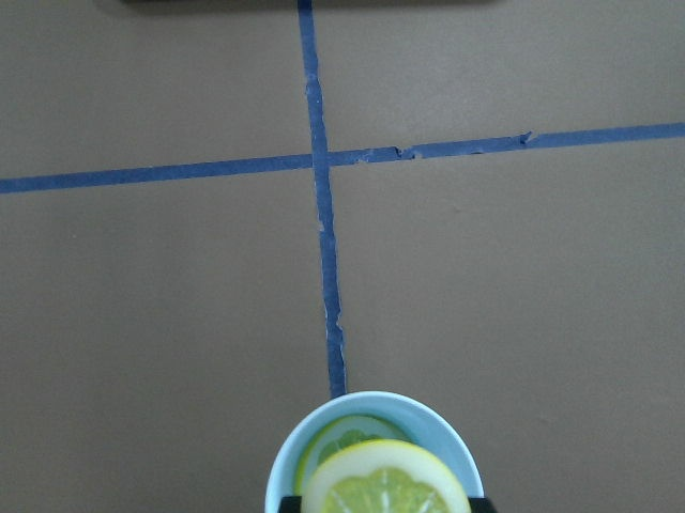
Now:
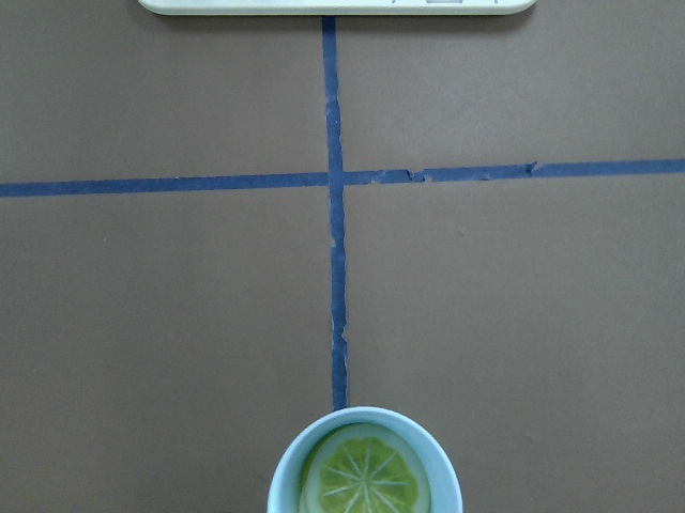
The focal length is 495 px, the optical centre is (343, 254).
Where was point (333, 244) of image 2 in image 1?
[321, 228]
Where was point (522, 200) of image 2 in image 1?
[518, 172]
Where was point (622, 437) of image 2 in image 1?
[641, 415]
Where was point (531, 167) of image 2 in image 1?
[525, 138]
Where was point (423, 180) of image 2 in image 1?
[413, 156]
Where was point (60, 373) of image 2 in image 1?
[30, 383]
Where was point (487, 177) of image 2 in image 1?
[480, 151]
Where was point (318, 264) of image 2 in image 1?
[307, 250]
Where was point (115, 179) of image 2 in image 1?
[83, 171]
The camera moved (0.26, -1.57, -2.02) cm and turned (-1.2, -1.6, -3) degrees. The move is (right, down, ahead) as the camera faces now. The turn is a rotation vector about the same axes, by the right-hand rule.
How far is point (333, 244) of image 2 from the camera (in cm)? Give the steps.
Same point in image 1: (321, 228)
Lens distortion: small
With the camera's turn undone = (321, 228) rotated by (1.2, 1.6, 3) degrees = (336, 217)
Disparity in y = 217 - 244 = -27 px
Pixels from centre = 217 - 254 = -37 px
Depth = (focal length × move down - pixels from centre × move ahead) / disparity = (495 × (-1.57) - (-37) × (-2.02)) / (-27) = (-777.15 - 74.74) / (-27) = -851.89 / (-27) = 31.6 cm
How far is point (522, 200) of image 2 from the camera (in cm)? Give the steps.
Same point in image 1: (518, 172)
Lens distortion: small
With the camera's turn undone = (518, 172) rotated by (1.2, 1.6, 3) degrees = (539, 170)
Disparity in y = 170 - 200 = -30 px
Pixels from centre = 170 - 254 = -84 px
Depth = (focal length × move down - pixels from centre × move ahead) / disparity = (495 × (-1.57) - (-84) × (-2.02)) / (-30) = (-777.15 - 169.68) / (-30) = -946.83 / (-30) = 31.6 cm
